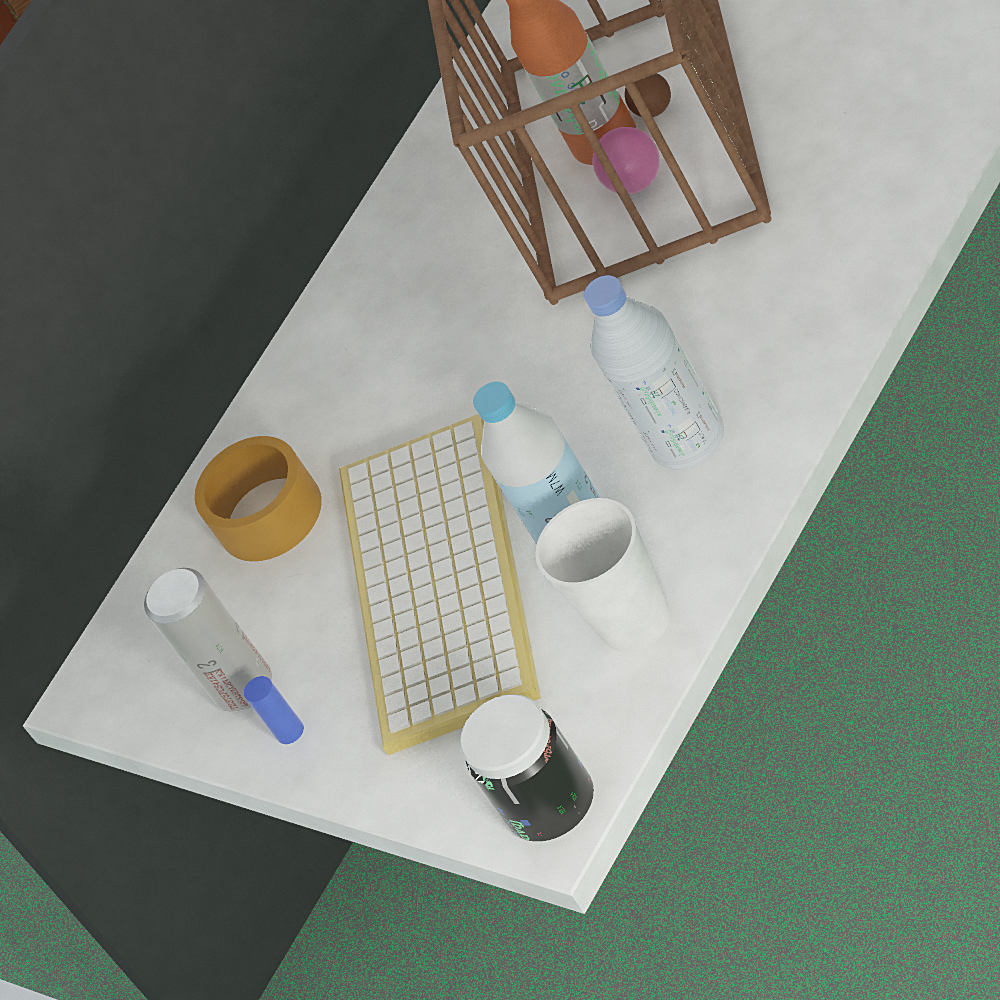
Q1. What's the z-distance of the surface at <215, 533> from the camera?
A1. 3.43 m

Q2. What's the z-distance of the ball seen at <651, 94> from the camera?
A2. 3.54 m

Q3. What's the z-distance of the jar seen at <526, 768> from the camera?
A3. 3.08 m

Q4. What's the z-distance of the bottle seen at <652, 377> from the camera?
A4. 3.24 m

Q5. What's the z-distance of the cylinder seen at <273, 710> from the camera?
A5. 3.27 m

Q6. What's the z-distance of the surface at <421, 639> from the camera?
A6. 3.30 m

